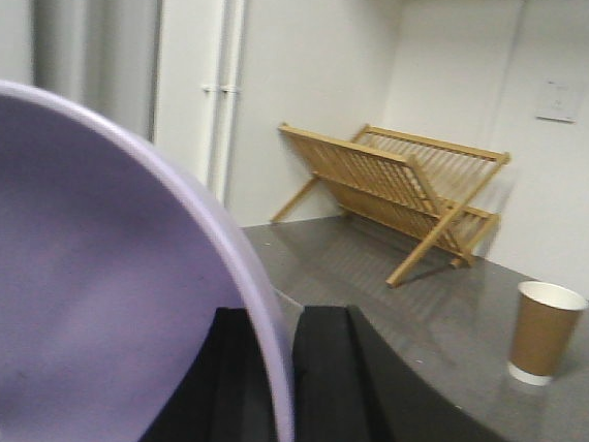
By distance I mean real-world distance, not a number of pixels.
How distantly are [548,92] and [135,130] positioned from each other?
2.940 feet

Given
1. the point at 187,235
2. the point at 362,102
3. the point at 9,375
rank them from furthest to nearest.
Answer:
1. the point at 362,102
2. the point at 9,375
3. the point at 187,235

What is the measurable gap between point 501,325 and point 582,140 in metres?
0.45

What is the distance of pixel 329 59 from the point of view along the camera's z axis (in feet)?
4.28

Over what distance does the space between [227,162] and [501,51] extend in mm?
691

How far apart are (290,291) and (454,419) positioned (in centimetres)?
89.7

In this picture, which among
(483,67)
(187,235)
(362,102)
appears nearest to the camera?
(187,235)

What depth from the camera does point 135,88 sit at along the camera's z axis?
1.05 meters

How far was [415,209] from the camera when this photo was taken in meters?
1.11

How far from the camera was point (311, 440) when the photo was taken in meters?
0.08

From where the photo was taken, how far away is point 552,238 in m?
1.15

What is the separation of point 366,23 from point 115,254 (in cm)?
132.1

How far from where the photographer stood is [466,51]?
1.28 meters

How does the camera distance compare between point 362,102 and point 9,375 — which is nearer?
point 9,375

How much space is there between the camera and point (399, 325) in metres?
0.88

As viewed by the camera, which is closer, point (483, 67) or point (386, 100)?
point (483, 67)

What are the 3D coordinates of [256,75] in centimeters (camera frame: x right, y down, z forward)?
(-8.7, -34.0, 119.2)

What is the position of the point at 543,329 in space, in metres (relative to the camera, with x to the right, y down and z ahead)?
(0.342, 0.150, 0.721)

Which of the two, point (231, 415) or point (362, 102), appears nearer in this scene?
point (231, 415)

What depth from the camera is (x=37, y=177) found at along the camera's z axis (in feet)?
0.47

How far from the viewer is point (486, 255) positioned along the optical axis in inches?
50.49

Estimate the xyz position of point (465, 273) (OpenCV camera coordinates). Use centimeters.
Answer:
(38.3, 11.7, 116.3)

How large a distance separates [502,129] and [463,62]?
204 millimetres
